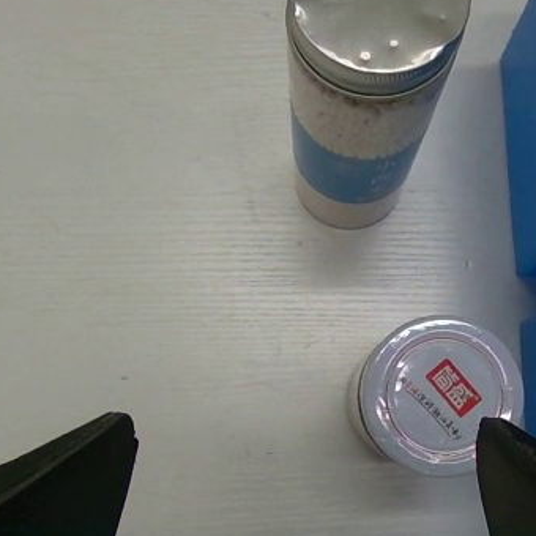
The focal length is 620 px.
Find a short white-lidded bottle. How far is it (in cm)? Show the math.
Position in the image: (439, 377)
Endpoints: (383, 455), (492, 334)
Apparent span = √((492 − 383)² + (455 − 334)²) = 163 px
Actual span ≈ 6.1 cm
Depth = focal length × actual span ÷ apparent span = 620 × 6.1 ÷ 163 = 23.2 cm
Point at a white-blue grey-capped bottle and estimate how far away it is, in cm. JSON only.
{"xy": [375, 40], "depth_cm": 18.8}
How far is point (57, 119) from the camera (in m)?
0.34
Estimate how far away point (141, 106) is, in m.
0.34
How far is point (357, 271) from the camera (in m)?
0.33
